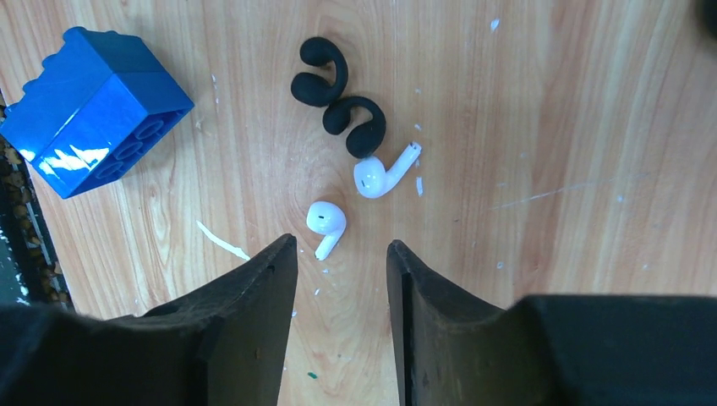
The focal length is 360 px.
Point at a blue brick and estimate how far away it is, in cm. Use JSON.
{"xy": [103, 103], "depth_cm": 14.0}
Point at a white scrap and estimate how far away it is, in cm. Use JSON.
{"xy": [235, 249], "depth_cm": 19.2}
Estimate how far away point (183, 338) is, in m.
0.05
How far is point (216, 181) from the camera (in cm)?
18.0
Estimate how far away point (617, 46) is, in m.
0.13
